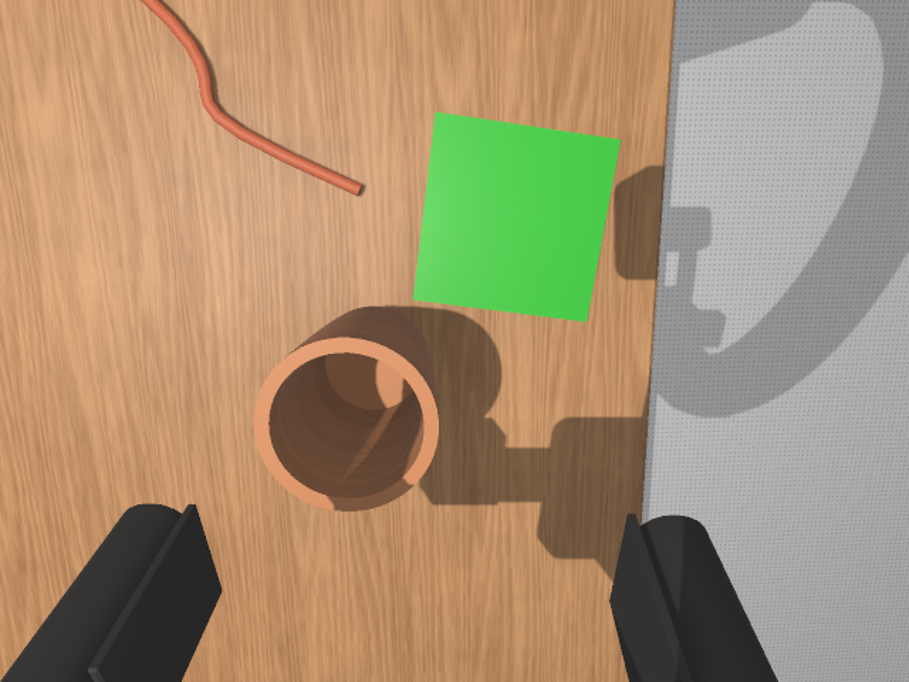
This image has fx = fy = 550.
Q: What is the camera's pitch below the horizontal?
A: 78°
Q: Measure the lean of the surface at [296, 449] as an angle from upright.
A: 1°
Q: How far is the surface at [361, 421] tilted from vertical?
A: 3°
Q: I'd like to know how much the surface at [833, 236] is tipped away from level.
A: 0°
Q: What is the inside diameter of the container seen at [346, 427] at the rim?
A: 4.6 cm
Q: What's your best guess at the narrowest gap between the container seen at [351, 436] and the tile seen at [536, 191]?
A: 0.8 cm
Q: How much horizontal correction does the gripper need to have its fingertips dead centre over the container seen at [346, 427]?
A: 2.2 cm
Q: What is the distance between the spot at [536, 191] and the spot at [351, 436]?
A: 12.2 cm
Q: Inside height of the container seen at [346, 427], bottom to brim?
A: 7.4 cm
